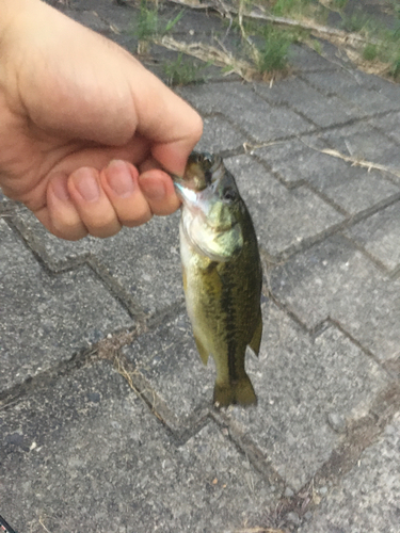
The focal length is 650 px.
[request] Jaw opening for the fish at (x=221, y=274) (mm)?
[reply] roughly 44mm
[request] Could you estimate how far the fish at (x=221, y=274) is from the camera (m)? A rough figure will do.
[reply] About 0.37m from the camera.
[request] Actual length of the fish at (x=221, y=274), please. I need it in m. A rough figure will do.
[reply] Roughly 0.14m at its longest.
